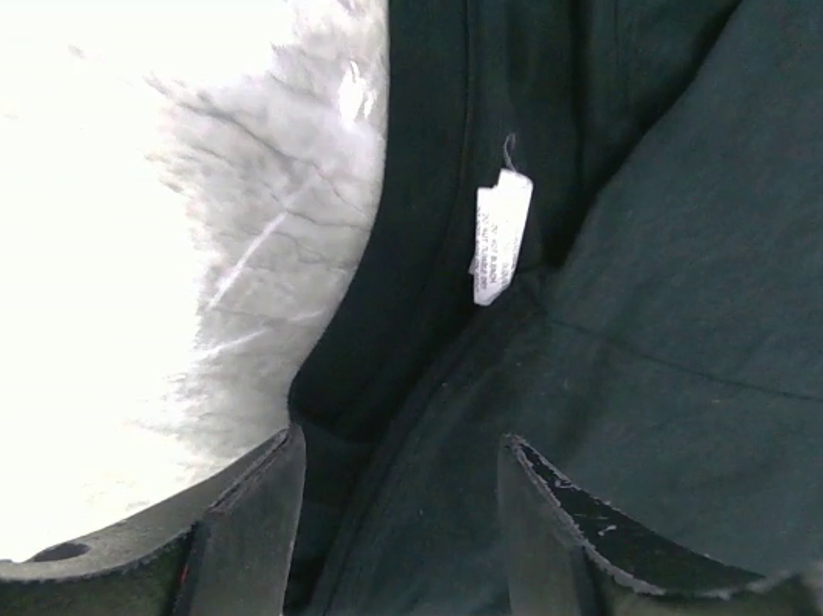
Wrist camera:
Would a 60 mm advance of the gripper push its fingertips past the spot where they're even with the small white label?
(1) No
(2) Yes
2
Which way must the black cloth at (701, 335) move to reach the small white label, left or right?
(1) right
(2) left
2
To reach the black cloth at (701, 335) in this image, which way should the small white label go vertically?
(1) up
(2) down
2
